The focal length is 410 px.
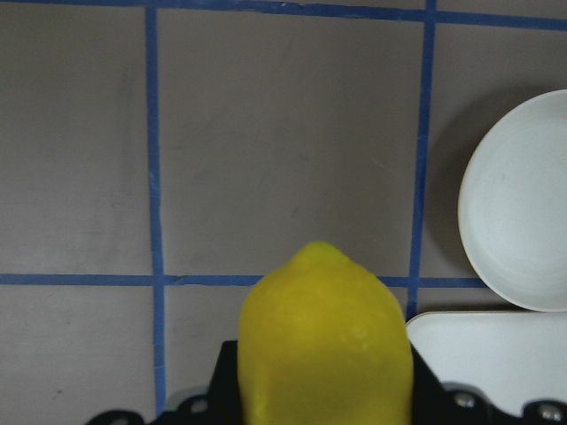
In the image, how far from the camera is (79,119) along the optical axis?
0.350 m

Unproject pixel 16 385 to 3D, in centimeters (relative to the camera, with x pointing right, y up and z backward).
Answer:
(-25.1, -16.2, -38.2)

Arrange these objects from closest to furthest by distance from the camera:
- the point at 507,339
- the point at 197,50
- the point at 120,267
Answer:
the point at 197,50
the point at 120,267
the point at 507,339

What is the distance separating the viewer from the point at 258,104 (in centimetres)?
35.7

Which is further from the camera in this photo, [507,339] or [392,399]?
[507,339]

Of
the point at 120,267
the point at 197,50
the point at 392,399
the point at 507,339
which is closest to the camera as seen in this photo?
the point at 392,399

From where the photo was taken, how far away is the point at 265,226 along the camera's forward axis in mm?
374

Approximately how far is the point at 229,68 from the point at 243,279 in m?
0.187

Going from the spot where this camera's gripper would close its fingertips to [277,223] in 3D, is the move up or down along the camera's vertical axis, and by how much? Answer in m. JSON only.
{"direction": "up", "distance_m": 0.048}

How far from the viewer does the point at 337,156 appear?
369 millimetres

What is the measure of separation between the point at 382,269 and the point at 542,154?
0.180m

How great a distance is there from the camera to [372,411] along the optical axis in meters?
0.118

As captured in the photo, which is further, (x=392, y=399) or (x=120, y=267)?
(x=120, y=267)

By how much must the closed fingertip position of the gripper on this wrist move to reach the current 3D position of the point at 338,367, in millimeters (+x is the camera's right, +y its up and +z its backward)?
(3, 14, 43)

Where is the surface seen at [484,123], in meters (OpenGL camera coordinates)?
(0.180, 0.081, -0.373)

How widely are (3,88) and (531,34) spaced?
1.501 ft

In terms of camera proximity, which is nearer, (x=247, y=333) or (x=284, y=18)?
(x=247, y=333)

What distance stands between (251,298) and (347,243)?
9.81 inches

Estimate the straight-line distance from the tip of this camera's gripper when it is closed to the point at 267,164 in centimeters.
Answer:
23.1

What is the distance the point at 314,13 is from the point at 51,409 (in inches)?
17.08

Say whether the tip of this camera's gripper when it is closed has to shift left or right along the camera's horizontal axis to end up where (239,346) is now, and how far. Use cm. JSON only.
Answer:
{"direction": "left", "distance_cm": 2.7}

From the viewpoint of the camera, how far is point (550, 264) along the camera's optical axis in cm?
39.3

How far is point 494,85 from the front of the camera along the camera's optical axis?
36.8cm

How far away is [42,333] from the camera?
376 mm

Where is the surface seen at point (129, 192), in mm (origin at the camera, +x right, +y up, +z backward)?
(-137, 18, -362)

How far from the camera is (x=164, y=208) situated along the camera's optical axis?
36.6 centimetres

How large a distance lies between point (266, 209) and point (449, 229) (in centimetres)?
17.3
